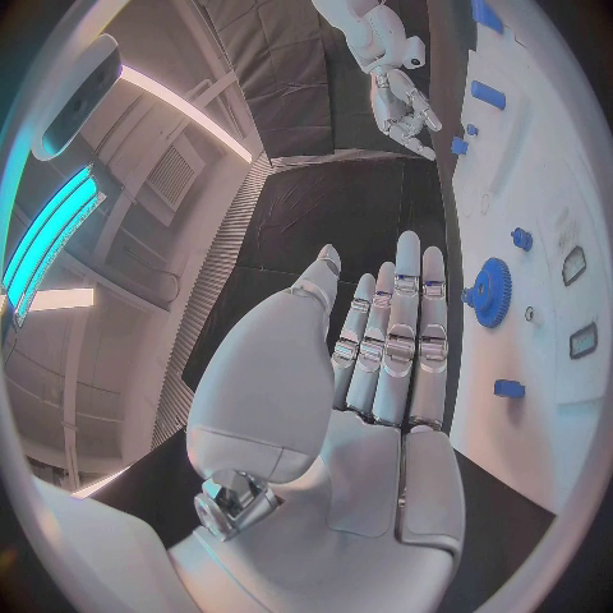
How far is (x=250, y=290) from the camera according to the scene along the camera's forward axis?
3.445 feet

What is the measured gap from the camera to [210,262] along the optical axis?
1465 mm

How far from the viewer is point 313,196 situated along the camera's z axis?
1.065 meters

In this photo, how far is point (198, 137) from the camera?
1.578 metres

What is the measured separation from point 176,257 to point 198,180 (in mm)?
906

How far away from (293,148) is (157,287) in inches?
69.26

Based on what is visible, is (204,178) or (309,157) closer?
(309,157)

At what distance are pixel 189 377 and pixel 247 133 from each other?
255.8 cm

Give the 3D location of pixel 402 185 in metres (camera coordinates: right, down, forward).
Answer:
(0.520, -0.543, 0.800)

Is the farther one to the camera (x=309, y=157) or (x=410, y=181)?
(x=309, y=157)

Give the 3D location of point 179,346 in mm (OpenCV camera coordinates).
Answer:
(-1155, 278, 1282)

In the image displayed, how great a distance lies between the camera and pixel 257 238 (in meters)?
1.176

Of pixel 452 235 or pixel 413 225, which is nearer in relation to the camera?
pixel 452 235

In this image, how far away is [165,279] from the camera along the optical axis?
152.0 cm

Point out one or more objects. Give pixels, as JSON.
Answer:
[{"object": "gear", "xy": [489, 290]}]

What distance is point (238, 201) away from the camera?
1.634 metres

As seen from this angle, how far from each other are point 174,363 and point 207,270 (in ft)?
2.456

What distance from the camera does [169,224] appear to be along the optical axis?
1571 millimetres
